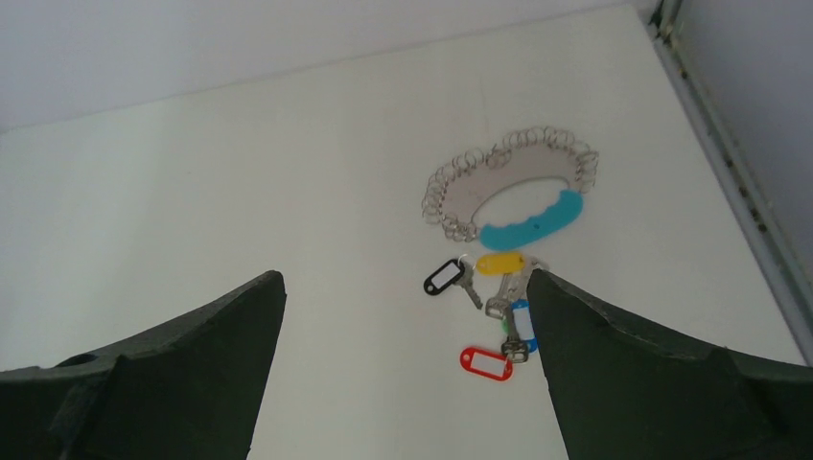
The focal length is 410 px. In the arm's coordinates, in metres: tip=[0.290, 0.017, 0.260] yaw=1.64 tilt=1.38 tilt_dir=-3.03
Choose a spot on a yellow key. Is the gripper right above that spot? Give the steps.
Yellow key: at (503, 263)
Going straight down, the gripper lands at: (473, 380)
Offset right in the picture ~ 0.039 m
Offset up in the picture ~ 0.113 m
Picture right, in the arm's axes = (cos(yaw), sin(yaw)) = (cos(1.64), sin(1.64)) = (-0.069, 0.998)
Picture up, in the arm's axes = (-sin(yaw), cos(yaw)) = (-0.998, -0.069)
Move = offset right * picture right + offset up * picture up = 0.039 * (-0.069, 0.998) + 0.113 * (-0.998, -0.069) = (-0.115, 0.031) m
Target = tip + move = (0.290, 0.017) + (-0.115, 0.031) = (0.175, 0.048) m
Distance to move = sqrt((-0.115)**2 + 0.031**2) = 0.119 m
Lined up (within 0.02 m)? 0.119 >= 0.02, so no
